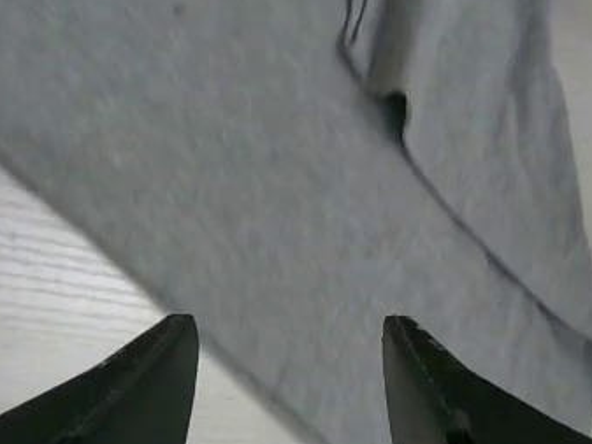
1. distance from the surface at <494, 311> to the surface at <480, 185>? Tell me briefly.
They're about 6.9 centimeters apart.
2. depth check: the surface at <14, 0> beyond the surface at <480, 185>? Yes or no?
No
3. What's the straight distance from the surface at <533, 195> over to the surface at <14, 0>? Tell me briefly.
I get 29.3 centimeters.
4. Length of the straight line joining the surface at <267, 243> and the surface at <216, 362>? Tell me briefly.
Around 5.3 centimeters.
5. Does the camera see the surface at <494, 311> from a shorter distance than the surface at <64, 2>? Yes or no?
No
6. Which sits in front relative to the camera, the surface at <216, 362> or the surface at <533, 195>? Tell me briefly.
That's the surface at <216, 362>.
